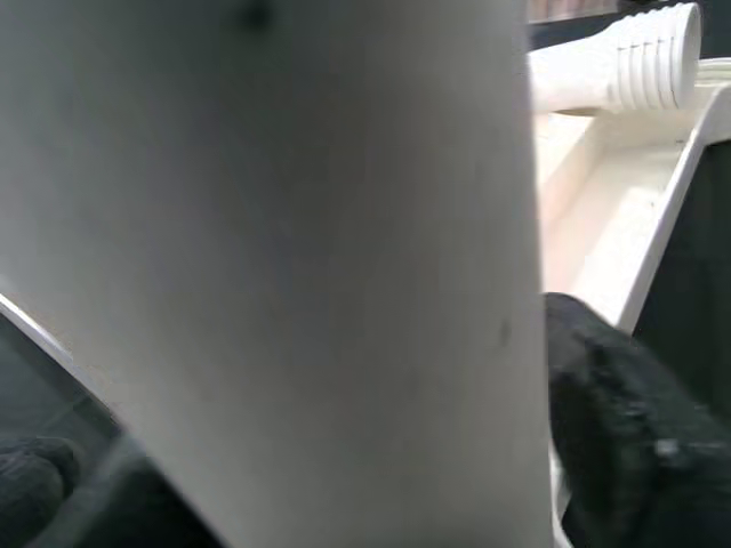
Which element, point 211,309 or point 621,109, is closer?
point 211,309

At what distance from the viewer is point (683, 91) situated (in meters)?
0.23

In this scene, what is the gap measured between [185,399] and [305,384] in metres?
0.02

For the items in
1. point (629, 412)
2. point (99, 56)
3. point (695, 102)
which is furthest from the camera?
point (695, 102)

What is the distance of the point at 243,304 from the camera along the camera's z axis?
0.05 metres

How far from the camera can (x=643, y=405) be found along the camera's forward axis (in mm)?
62

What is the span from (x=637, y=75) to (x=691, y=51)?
2.4cm

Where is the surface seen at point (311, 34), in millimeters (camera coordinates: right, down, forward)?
(-5, -21, 42)

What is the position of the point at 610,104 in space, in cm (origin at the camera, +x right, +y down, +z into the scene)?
(13.4, -9.1, 25.4)

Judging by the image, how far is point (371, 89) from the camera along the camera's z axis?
0.04 meters

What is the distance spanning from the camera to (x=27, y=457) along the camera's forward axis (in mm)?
89

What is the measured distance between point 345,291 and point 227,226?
0.01 metres

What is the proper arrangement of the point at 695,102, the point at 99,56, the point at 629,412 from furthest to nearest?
the point at 695,102
the point at 629,412
the point at 99,56

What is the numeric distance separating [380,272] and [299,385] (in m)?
0.02

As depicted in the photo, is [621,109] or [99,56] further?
[621,109]

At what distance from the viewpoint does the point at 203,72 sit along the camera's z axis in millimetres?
42

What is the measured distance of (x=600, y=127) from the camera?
0.27 m

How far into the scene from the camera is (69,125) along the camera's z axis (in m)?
0.04

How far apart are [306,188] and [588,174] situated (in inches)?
10.44

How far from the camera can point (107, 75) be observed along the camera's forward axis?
0.04 m

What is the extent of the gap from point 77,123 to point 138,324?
0.02 meters

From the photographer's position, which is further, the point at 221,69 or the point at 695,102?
the point at 695,102

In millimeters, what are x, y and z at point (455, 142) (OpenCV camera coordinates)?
(10, -14, 51)
